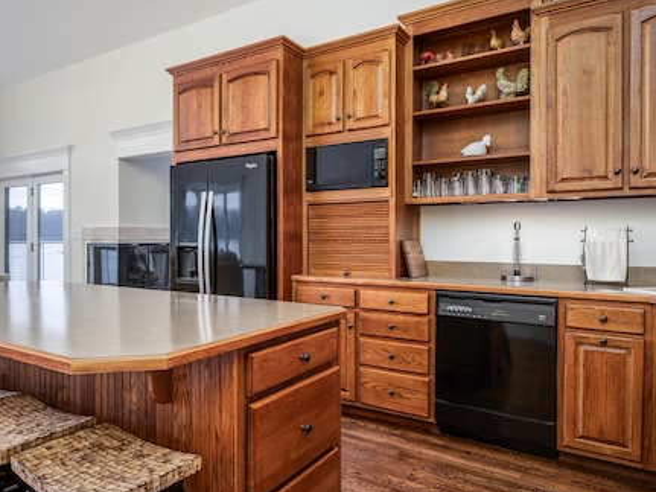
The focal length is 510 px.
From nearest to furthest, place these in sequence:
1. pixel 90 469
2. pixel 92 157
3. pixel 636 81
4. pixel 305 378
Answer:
pixel 90 469 → pixel 305 378 → pixel 636 81 → pixel 92 157

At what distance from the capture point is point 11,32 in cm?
511

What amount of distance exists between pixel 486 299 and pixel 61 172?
488 cm

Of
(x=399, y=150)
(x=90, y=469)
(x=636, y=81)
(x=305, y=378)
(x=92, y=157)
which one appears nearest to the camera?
(x=90, y=469)

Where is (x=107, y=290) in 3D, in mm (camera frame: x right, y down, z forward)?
(-1108, 222, 2427)

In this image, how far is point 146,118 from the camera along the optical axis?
4.79 metres

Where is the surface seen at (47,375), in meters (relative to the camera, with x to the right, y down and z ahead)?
(-1.05, 0.49, 1.78)

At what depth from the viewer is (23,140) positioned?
233 inches

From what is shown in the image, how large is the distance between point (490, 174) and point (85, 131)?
4.21 m

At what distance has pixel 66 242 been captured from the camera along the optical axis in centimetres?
540

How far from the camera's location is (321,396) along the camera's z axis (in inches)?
69.5

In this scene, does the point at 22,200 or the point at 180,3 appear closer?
the point at 180,3

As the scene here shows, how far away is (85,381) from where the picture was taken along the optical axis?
1669 millimetres

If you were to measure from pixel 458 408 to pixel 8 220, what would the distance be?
20.1 ft

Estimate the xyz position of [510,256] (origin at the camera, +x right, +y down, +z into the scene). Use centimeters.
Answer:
(113, 7, 335)

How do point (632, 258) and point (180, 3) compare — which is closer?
point (632, 258)

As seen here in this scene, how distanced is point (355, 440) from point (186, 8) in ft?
12.5

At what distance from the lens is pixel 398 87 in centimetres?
330

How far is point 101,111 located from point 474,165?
3.86 meters

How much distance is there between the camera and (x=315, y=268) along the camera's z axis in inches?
143

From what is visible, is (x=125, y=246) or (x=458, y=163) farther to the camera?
(x=125, y=246)

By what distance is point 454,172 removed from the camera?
349 cm

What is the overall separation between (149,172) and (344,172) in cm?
275
